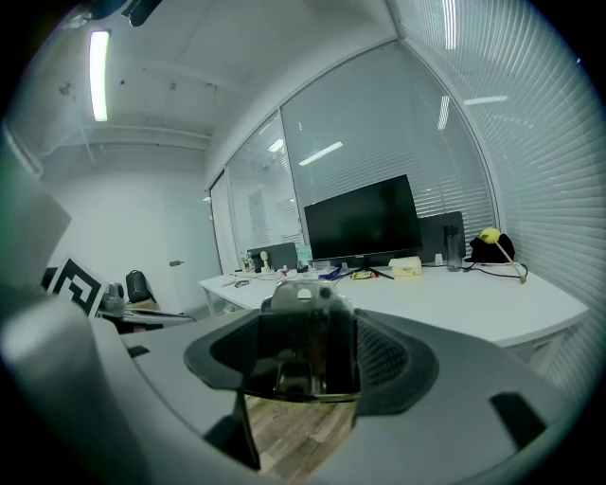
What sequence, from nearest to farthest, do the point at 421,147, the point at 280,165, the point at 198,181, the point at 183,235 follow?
the point at 421,147
the point at 280,165
the point at 183,235
the point at 198,181

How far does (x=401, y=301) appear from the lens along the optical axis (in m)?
0.387

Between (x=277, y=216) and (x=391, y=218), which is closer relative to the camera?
(x=391, y=218)

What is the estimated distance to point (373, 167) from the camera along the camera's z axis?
76.2 centimetres

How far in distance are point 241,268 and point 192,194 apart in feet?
6.352

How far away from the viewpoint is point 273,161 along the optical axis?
1302 millimetres

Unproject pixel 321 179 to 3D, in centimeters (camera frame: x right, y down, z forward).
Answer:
(12.3, -44.9, 99.5)

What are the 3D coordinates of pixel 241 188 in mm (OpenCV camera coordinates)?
(-818, -691, 1722)

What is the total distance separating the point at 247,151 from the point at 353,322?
2.038m

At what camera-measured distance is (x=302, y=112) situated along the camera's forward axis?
101.3 cm

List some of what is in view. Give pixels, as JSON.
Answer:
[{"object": "table", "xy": [455, 296]}]

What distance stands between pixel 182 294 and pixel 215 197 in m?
1.854

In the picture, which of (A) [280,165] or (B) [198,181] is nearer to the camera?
(A) [280,165]

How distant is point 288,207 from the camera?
1.243m

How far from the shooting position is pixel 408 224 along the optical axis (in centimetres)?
56.9

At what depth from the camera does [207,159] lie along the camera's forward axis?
245.5cm

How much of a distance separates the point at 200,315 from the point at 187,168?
2.924 meters

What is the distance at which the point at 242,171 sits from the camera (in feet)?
5.487
